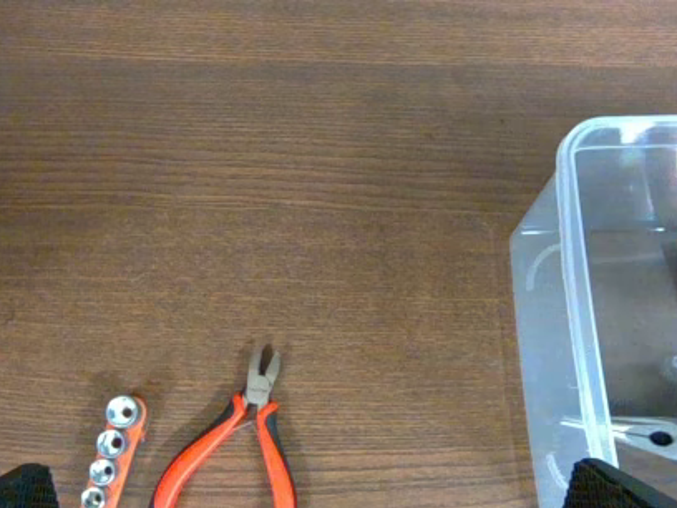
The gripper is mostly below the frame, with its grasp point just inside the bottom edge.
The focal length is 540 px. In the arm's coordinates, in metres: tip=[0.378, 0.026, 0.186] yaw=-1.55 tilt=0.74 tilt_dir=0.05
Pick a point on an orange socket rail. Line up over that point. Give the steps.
Orange socket rail: pixel (120, 439)
Spot straight below the gripper: (320, 469)
Error right in the image ≈ -0.102 m
Error up in the image ≈ 0.013 m
Image right, in the arm's axes = (cos(yaw), sin(yaw)) = (cos(-1.55), sin(-1.55)) = (0.021, -1.000)
Image up, in the arm's axes = (-sin(yaw), cos(yaw)) = (1.000, 0.021)
Move = error right * image right + error up * image up = -0.102 * (0.021, -1.000) + 0.013 * (1.000, 0.021) = (0.011, 0.102) m
New position = tip + move = (0.378, 0.026) + (0.011, 0.102) = (0.389, 0.128) m
Length of the move = sqrt(0.011^2 + 0.102^2) = 0.103 m
Lined up to begin with (within 0.02 m)? 0.103 >= 0.02, so no
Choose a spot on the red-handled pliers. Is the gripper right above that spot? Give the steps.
Red-handled pliers: pixel (253, 399)
Spot straight below the gripper: (320, 469)
Error right in the image ≈ -0.036 m
Error up in the image ≈ 0.035 m
Image right, in the arm's axes = (cos(yaw), sin(yaw)) = (cos(-1.55), sin(-1.55)) = (0.021, -1.000)
Image up, in the arm's axes = (-sin(yaw), cos(yaw)) = (1.000, 0.021)
Move = error right * image right + error up * image up = -0.036 * (0.021, -1.000) + 0.035 * (1.000, 0.021) = (0.034, 0.037) m
New position = tip + move = (0.378, 0.026) + (0.034, 0.037) = (0.412, 0.063) m
Length of the move = sqrt(0.034^2 + 0.037^2) = 0.050 m
Lined up (within 0.02 m)? 0.050 >= 0.02, so no
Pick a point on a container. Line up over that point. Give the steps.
Container: pixel (662, 175)
Spot straight below the gripper: (320, 469)
Error right in the image ≈ 0.163 m
Error up in the image ≈ 0.137 m
Image right, in the arm's axes = (cos(yaw), sin(yaw)) = (cos(-1.55), sin(-1.55)) = (0.021, -1.000)
Image up, in the arm's axes = (-sin(yaw), cos(yaw)) = (1.000, 0.021)
Move = error right * image right + error up * image up = 0.163 * (0.021, -1.000) + 0.137 * (1.000, 0.021) = (0.140, -0.160) m
New position = tip + move = (0.378, 0.026) + (0.140, -0.160) = (0.518, -0.134) m
Length of the move = sqrt(0.140^2 + (-0.160)^2) = 0.213 m
Lined up to begin with (within 0.02 m)? 0.213 >= 0.02, so no
